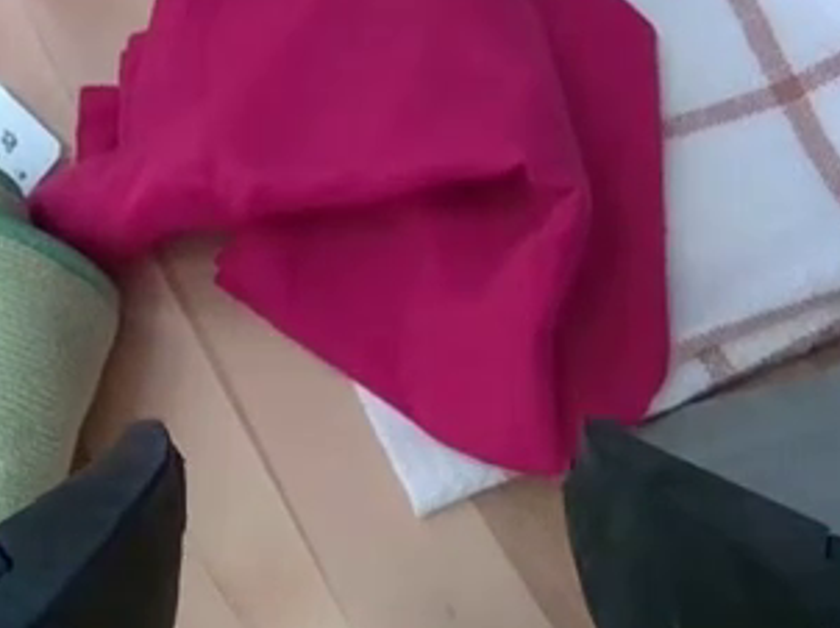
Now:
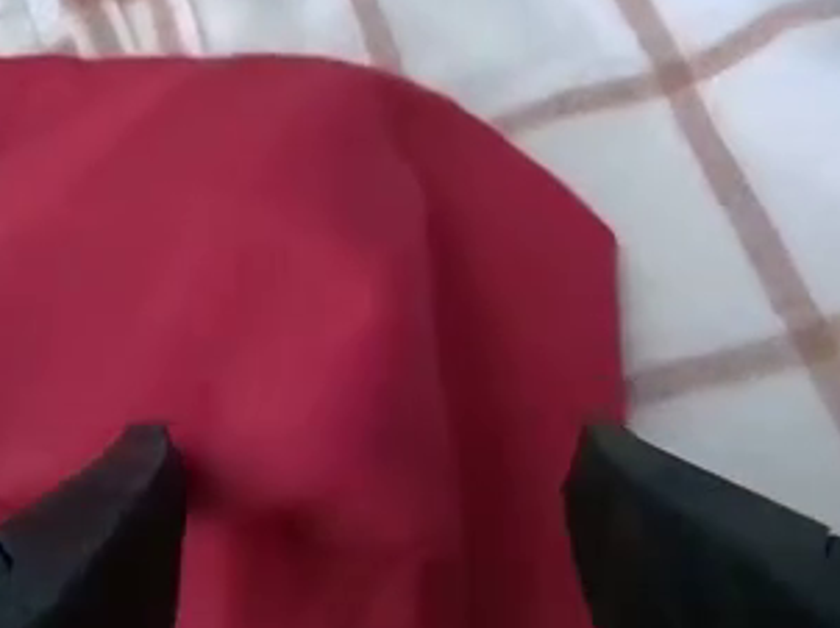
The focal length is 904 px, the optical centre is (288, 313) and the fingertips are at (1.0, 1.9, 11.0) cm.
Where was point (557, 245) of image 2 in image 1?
[619, 37]
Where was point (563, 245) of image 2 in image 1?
[623, 37]
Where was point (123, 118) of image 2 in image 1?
out of view
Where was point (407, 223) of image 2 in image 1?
[532, 28]
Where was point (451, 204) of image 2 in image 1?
[553, 12]
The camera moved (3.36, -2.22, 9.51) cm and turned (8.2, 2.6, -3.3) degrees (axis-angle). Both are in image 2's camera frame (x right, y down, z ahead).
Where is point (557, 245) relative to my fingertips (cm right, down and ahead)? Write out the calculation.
Match in image 1: (619, 37)
Lens distortion: too large to triangulate
Estimated depth ≈ 16.2 cm
Right of the camera = (x - centre x) * depth / focal length = (557 - 288) * 16.2 / 904 = 4.8 cm
Down from the camera = (y - centre y) * depth / focal length = (245 - 313) * 16.2 / 904 = -1.2 cm
From the fingertips = (right, down, depth) - fingertips = (4.8, -1.2, 16.2) - (1.0, 1.9, 11.0) = (3.8, -3.1, 5.2) cm
Between the fingers? no
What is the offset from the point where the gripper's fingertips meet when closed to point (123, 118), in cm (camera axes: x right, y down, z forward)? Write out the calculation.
Match in image 1: out of view, so can't triangulate
Estimated depth ≈ 16.5 cm
Right of the camera = (x - centre x) * depth / focal length = (123 - 288) * 16.5 / 904 = -3.0 cm
Down from the camera = (y - centre y) * depth / focal length = (118 - 313) * 16.5 / 904 = -3.6 cm
From the fingertips = (right, down, depth) - fingertips = (-3.0, -3.6, 16.5) - (1.0, 1.9, 11.0) = (-4.0, -5.5, 5.5) cm
Between the fingers? no
